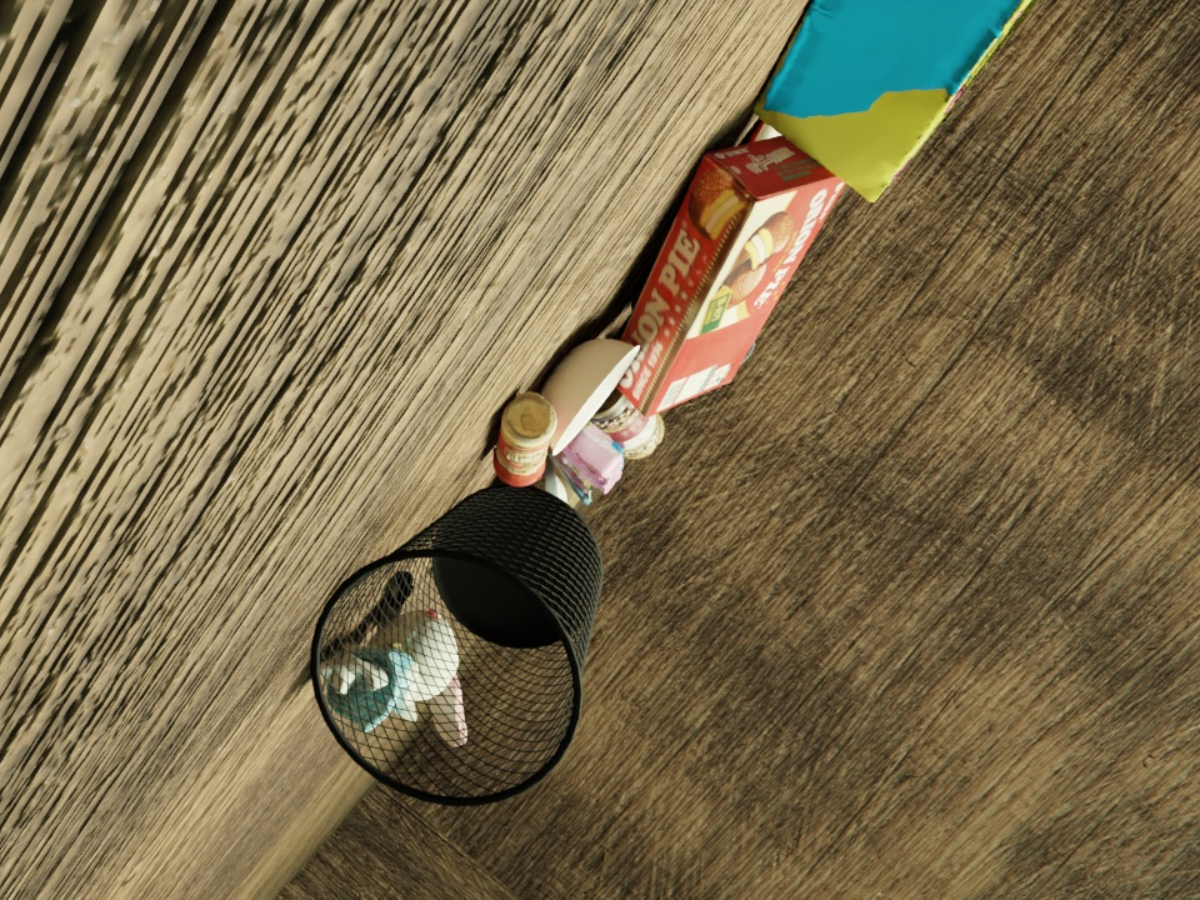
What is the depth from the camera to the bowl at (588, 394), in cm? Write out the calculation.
Opposite edges: (639, 347), (552, 453)
Actual span across the view: about 10.9 cm
Span in pixels = sqrt((639 - 552)^2 + (453 - 347)^2) = 137 px
Focal length: about 1150 px
Depth = focal length * actual span / span in pixels = 1150 * 10.9 / 137 = 91.5 cm
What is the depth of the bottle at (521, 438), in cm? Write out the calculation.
Opposite edges: (536, 392), (510, 486)
Actual span across the view: about 7.4 cm
Span in pixels = sqrt((536 - 510)^2 + (486 - 392)^2) = 98 px
Depth = focal length * actual span / span in pixels = 1150 * 7.4 / 98 = 86.8 cm
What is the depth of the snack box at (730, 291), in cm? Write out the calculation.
Opposite edges: (791, 141), (638, 409)
Actual span across the view: about 24.7 cm
Span in pixels = sqrt((791 - 638)^2 + (409 - 141)^2) = 309 px
Depth = focal length * actual span / span in pixels = 1150 * 24.7 / 309 = 91.9 cm
